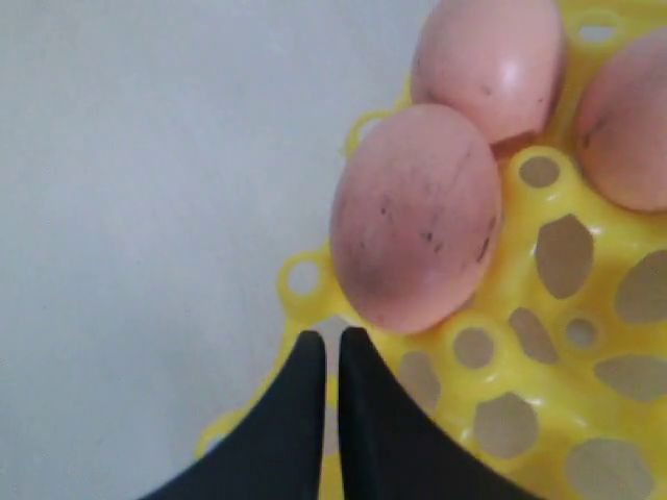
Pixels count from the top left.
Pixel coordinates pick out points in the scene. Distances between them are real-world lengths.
How long would a straight line from the point at column 464, row 403 to the point at column 628, row 95 be?

3.3 inches

Depth reading at the point at column 578, row 120?

5.3 inches

depth check: the point at column 64, row 64 vs the point at column 177, row 218, which is farther

the point at column 64, row 64

Compute the depth of the point at column 127, row 459 in camera coordinates.

7.3 inches

What's the straight distance from the point at column 64, row 64 over to the point at column 127, row 459?

8.5 inches

Are the camera and the point at column 60, row 392 less than 11 inches apart? (Y/N)

Y

